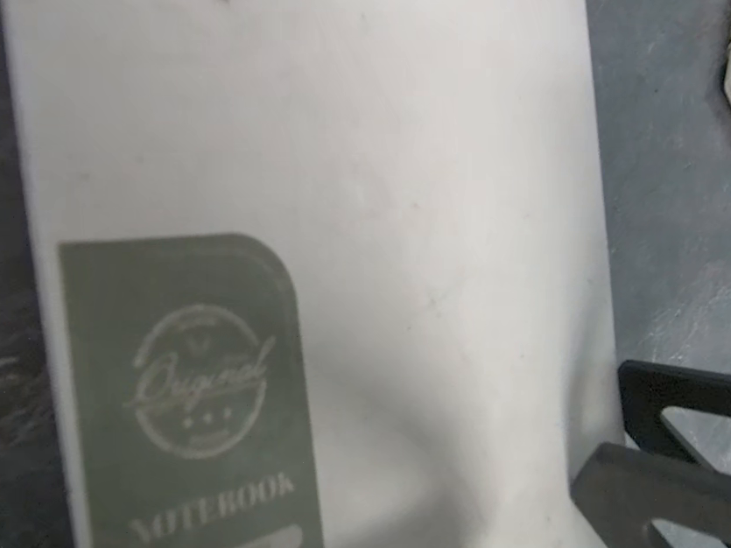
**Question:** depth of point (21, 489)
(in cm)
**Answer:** around 8.2 centimetres

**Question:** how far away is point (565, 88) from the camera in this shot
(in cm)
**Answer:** around 17.1 centimetres

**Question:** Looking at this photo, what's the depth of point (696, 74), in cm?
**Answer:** around 25.9 centimetres

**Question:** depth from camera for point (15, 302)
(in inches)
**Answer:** around 3.1 inches

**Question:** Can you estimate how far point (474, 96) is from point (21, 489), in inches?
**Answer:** around 4.3 inches

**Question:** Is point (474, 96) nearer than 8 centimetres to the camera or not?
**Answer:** no

